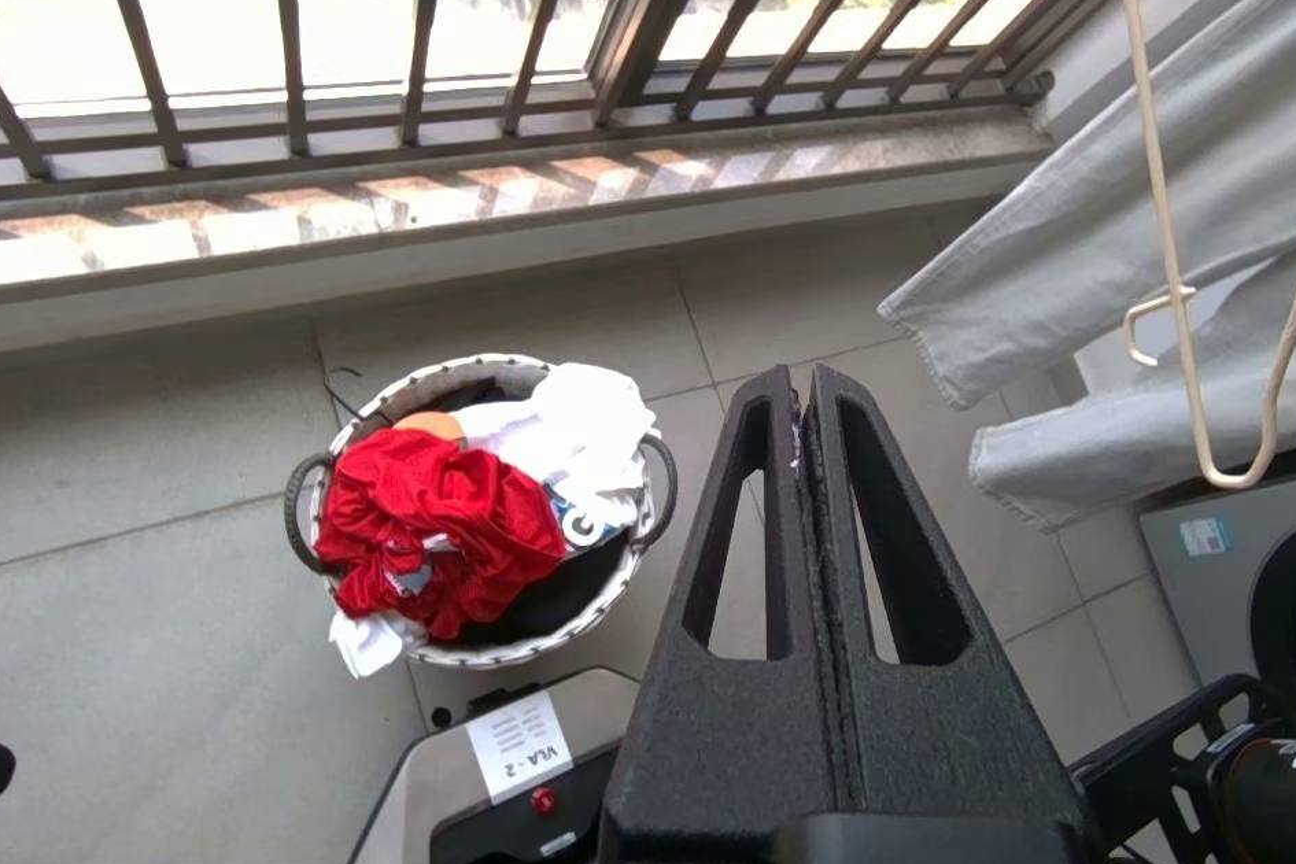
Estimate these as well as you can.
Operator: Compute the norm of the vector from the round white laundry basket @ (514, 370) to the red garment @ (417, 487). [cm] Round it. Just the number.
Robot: 25
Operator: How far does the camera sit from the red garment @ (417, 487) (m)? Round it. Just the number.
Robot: 0.90
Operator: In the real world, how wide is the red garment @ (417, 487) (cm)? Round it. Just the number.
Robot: 25
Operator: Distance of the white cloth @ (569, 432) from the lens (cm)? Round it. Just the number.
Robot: 108
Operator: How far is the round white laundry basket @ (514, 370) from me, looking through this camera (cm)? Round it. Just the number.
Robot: 111
